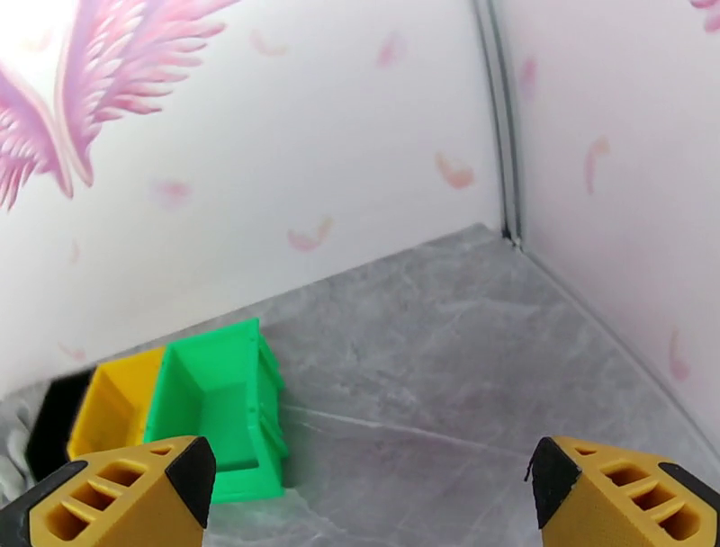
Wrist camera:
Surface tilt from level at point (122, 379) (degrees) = 87
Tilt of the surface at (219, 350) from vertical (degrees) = 4
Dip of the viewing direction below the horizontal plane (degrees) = 33
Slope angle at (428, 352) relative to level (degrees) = 0
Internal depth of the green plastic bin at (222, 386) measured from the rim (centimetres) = 7.6
